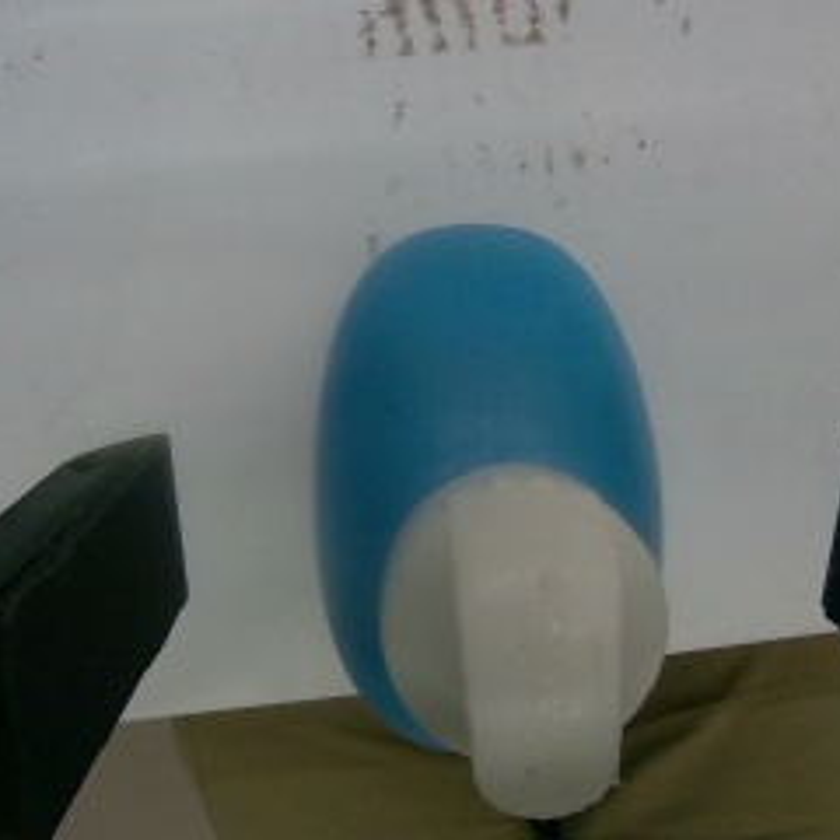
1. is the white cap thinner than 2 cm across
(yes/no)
No.
